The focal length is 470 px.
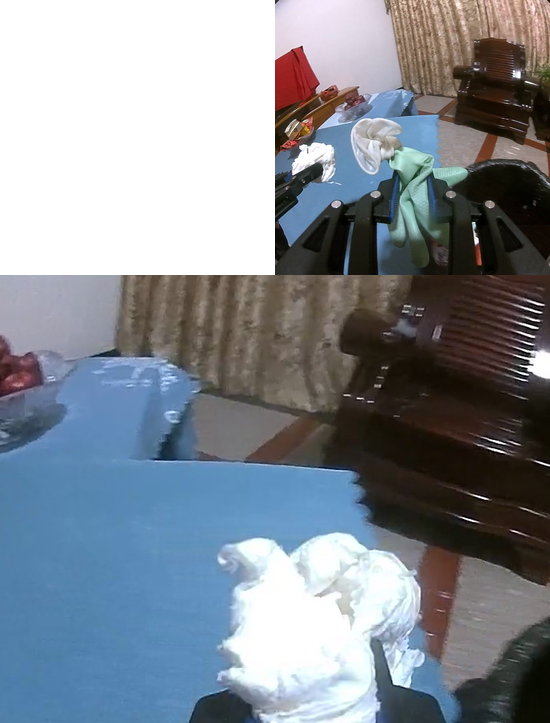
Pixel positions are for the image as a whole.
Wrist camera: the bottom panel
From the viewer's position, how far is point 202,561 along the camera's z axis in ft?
1.436

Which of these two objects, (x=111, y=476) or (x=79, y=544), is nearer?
(x=79, y=544)

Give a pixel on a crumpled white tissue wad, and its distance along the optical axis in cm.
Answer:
(314, 624), 9.6 cm

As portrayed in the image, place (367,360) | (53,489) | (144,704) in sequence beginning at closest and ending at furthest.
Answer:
(144,704) < (53,489) < (367,360)

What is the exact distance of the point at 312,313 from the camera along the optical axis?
2082 millimetres

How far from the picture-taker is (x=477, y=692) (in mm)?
311

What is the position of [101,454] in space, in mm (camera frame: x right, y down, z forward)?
(-240, -64, 618)

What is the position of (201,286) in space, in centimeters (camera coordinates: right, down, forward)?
(-38.3, -107.2, 219.2)

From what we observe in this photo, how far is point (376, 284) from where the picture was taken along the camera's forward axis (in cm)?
189.5

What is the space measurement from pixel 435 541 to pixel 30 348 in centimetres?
191.6

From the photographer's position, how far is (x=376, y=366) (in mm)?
1351

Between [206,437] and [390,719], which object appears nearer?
[390,719]

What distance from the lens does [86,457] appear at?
1.989 feet

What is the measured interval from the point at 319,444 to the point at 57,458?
57.91 inches

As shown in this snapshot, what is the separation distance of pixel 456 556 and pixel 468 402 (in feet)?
2.088

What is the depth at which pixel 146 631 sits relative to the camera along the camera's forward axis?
0.355m

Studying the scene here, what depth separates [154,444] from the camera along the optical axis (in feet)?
2.756

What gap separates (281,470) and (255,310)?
1.817 meters
